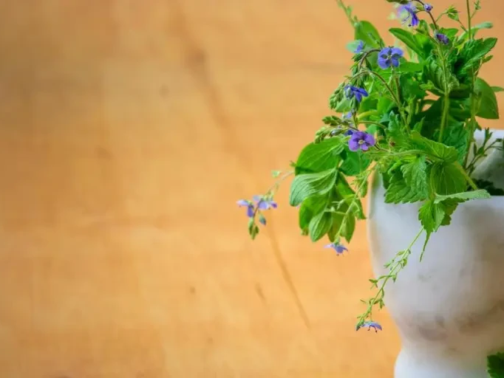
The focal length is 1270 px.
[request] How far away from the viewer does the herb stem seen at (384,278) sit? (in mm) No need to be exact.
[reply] Roughly 506 millimeters
